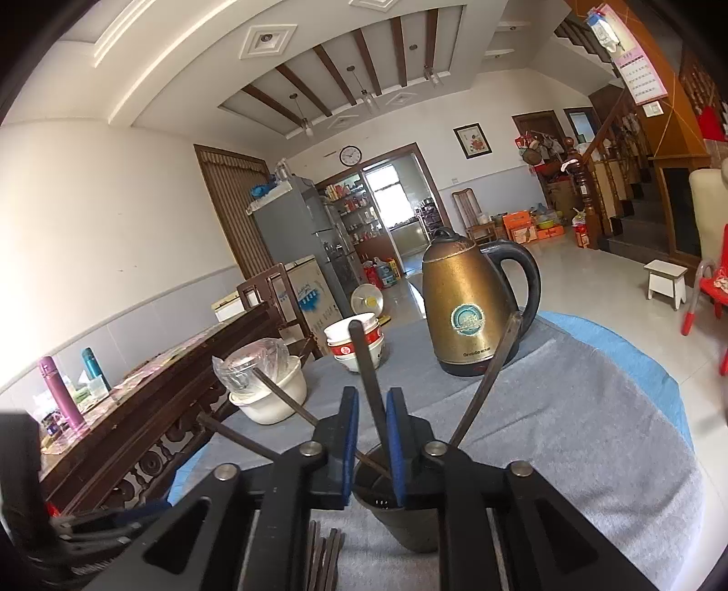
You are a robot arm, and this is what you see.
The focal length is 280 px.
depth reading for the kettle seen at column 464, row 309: 0.4 m.
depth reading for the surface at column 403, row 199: 4.3 m.
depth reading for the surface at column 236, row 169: 2.7 m.
